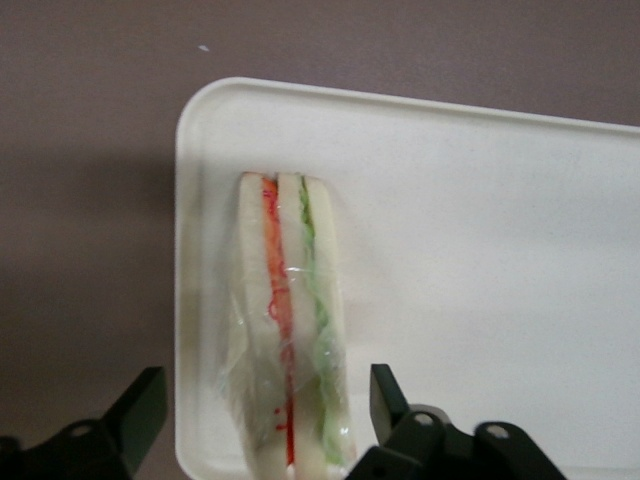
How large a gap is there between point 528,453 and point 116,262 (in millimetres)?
227

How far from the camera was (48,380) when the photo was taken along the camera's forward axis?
0.820ft

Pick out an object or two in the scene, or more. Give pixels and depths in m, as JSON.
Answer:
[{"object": "wrapped sandwich", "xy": [291, 319], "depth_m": 0.177}, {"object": "cream tray", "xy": [479, 250], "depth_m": 0.247}]

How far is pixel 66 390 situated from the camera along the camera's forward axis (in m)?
0.253

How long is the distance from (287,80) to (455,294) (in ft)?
0.551

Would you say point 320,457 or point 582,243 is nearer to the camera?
point 320,457

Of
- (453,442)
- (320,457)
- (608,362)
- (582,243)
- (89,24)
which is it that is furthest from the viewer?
(608,362)

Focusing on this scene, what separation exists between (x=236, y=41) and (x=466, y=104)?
5.25 inches

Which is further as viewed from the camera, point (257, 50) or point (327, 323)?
point (257, 50)

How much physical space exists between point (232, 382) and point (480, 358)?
173 millimetres

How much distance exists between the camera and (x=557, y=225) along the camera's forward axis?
247 mm

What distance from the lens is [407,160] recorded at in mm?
230

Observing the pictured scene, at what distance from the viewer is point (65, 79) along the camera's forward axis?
205 millimetres

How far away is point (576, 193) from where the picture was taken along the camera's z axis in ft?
0.795

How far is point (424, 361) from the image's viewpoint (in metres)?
0.265

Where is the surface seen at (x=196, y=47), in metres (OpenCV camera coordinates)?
(-0.067, -0.106, 0.206)

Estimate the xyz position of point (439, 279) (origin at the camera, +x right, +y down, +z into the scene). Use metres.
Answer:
(0.075, 0.022, 0.250)

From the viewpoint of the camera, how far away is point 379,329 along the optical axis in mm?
256
